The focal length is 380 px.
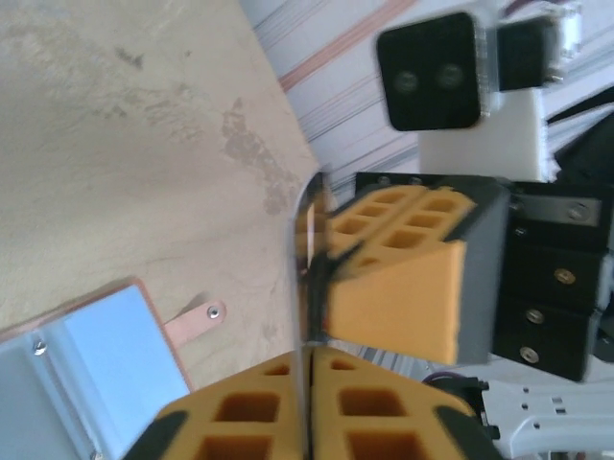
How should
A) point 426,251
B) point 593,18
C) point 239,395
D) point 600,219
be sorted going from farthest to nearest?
point 593,18, point 600,219, point 426,251, point 239,395

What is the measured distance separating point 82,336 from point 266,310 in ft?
0.65

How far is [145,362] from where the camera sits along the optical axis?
0.848 ft

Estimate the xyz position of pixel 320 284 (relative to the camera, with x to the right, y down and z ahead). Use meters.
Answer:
(0.005, 0.014, 0.095)

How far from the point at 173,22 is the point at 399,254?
1.564ft

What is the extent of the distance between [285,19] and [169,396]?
66.1cm

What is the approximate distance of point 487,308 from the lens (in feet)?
0.39

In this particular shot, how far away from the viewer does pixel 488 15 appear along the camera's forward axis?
4.99 inches

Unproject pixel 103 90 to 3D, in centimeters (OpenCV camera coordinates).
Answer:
(-17.7, -12.1, 32.7)

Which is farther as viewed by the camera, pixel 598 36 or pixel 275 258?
pixel 598 36

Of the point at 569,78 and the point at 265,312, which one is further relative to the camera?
the point at 569,78

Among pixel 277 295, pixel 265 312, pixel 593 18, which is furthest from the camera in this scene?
pixel 593 18

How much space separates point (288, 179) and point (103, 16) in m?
0.29

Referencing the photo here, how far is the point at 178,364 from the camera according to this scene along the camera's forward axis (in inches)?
11.23

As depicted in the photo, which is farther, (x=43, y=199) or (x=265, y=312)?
(x=265, y=312)

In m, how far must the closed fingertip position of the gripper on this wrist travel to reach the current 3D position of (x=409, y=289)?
0.03

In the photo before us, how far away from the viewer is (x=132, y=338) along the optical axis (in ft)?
0.84

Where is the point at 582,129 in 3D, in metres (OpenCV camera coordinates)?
(0.413, -0.144, 0.546)

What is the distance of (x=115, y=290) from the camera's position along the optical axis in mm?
270

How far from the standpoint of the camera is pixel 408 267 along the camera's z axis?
0.10 m

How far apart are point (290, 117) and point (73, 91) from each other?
0.38 meters

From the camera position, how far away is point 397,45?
143 millimetres

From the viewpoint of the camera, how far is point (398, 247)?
0.11 meters

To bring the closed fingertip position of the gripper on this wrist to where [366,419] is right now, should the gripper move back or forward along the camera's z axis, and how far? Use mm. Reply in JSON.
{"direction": "back", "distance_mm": 34}

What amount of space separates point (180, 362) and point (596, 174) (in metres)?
0.29

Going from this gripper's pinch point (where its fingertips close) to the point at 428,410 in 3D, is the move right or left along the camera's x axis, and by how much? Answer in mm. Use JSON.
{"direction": "right", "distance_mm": 20}

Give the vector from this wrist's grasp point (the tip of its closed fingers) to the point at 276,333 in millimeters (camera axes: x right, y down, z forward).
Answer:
(-29, 79, 306)
